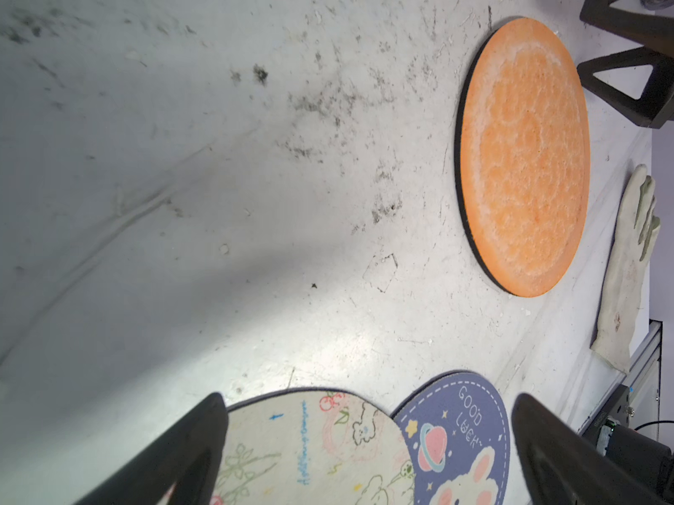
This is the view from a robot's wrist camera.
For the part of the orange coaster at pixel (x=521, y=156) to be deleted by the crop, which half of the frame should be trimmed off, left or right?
right
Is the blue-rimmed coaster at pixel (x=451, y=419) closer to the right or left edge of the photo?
right
